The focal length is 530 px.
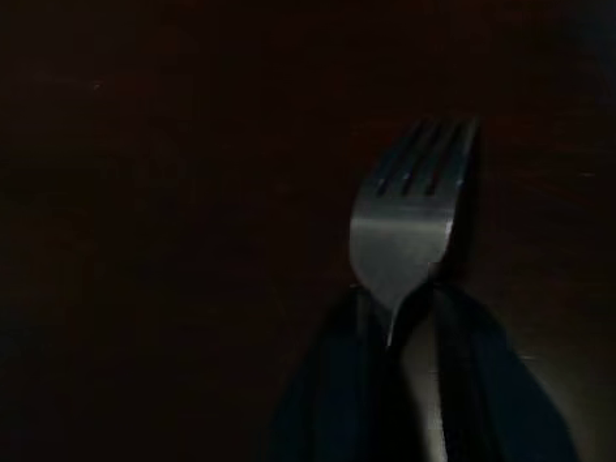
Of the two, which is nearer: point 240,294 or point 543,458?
point 543,458

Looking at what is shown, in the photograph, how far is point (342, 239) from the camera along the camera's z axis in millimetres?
113

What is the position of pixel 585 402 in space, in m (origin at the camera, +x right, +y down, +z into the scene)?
(0.047, 0.029, 0.088)

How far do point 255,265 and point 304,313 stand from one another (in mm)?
18

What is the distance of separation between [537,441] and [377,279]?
50mm

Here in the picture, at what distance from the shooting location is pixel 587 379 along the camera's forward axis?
3.53 inches

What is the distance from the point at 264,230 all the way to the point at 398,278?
3.3 centimetres

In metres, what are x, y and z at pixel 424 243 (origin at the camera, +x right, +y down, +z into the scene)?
(0.023, 0.003, 0.105)

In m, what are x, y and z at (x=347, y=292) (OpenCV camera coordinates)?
(0.008, 0.012, 0.101)

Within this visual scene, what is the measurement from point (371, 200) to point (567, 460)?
6.5cm

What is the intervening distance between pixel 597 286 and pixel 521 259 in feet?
0.05

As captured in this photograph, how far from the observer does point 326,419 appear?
0.07 m

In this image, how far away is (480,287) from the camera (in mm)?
101

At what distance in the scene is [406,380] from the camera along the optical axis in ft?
0.34

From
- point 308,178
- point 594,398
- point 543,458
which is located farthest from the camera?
point 308,178

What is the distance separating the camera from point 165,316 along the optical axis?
12.1cm

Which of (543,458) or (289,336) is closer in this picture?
(543,458)

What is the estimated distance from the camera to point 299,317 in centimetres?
10.7

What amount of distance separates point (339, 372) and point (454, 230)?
0.150 ft

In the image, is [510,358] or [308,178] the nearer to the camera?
[510,358]

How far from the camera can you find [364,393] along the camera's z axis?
2.89 inches

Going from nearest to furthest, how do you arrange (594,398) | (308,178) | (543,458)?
(543,458), (594,398), (308,178)

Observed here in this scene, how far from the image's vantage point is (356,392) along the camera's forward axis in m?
0.07
